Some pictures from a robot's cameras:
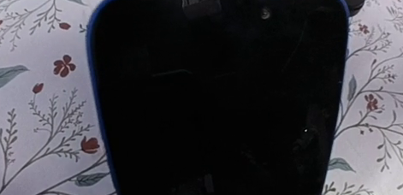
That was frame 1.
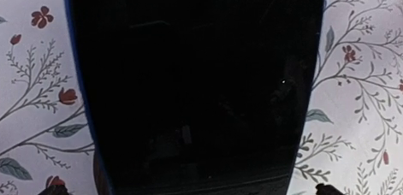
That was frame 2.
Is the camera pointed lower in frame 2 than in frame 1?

yes

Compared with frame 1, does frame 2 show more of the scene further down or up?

down

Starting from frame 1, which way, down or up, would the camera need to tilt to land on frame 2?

down

